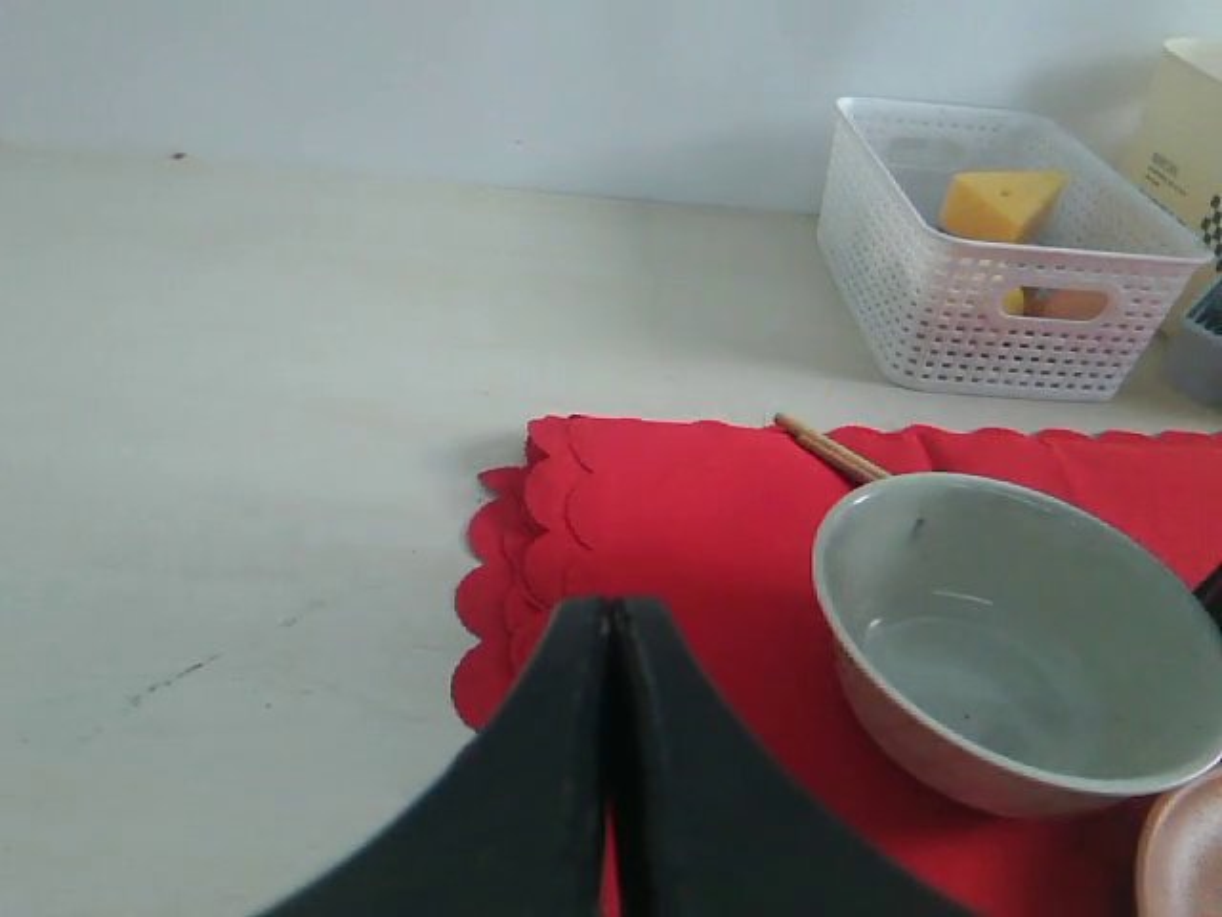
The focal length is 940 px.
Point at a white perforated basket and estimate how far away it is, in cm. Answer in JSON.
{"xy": [923, 291], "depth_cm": 46.5}
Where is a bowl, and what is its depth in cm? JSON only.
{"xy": [1028, 663], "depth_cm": 34.4}
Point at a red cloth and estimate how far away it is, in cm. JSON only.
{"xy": [697, 516], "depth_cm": 38.8}
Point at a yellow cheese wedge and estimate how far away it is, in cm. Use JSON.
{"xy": [990, 205], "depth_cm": 51.2}
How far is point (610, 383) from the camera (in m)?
0.477
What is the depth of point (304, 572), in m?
0.353
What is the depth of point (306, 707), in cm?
30.6
